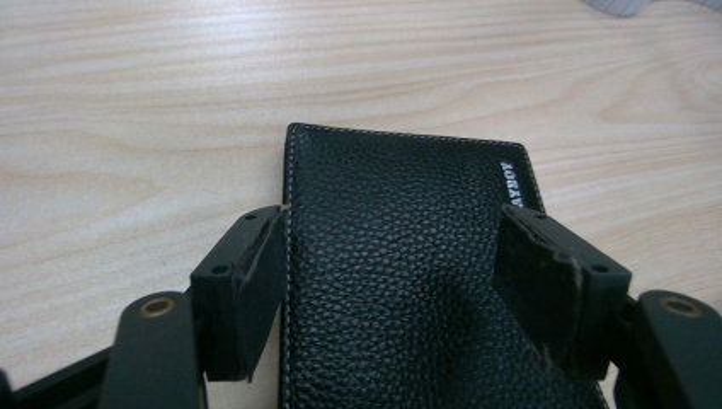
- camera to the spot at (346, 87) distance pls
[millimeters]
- 157 mm.
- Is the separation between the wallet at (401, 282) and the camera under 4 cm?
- Nope.
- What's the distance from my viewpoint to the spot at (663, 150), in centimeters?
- 17.3 cm.
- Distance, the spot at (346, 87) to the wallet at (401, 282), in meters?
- 0.094 m.
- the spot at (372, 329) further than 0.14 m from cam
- Nope.
